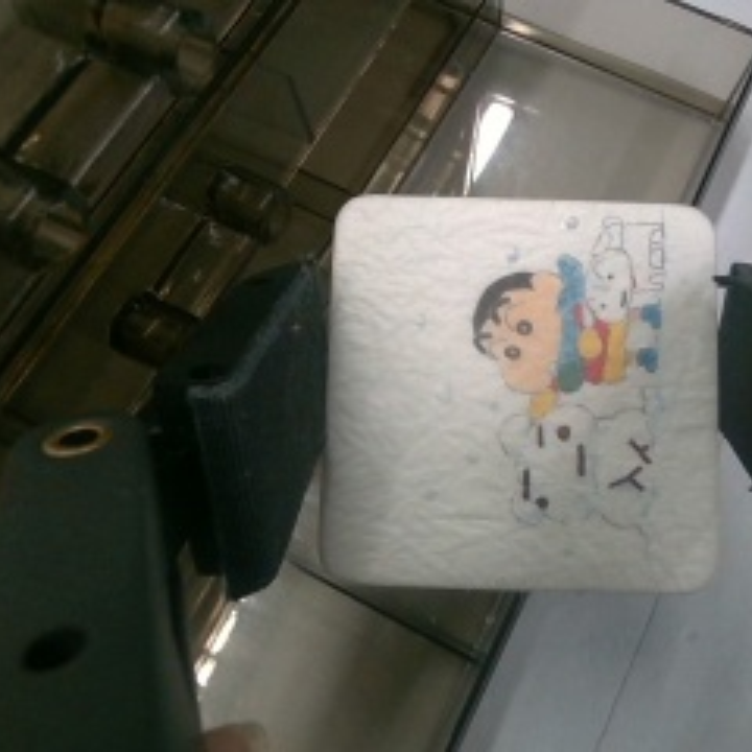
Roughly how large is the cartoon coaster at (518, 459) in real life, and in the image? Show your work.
True size ≈ 5.2 cm
Edges: (331, 391), (717, 397)
Size in pixels = √((717 − 331)² + (397 − 391)²) = 386 px
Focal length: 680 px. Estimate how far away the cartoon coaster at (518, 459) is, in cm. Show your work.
Distance from the camera = focal length × true size / size in pixels = 680 × 5.2 / 386 = 9.2 cm
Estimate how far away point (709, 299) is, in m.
0.09
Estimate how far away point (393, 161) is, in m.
0.17
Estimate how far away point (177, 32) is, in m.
0.07
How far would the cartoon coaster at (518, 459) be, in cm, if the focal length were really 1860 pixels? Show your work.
Distance from the camera = focal length × true size / size in pixels = 1860 × 5.2 / 386 = 25.1 cm
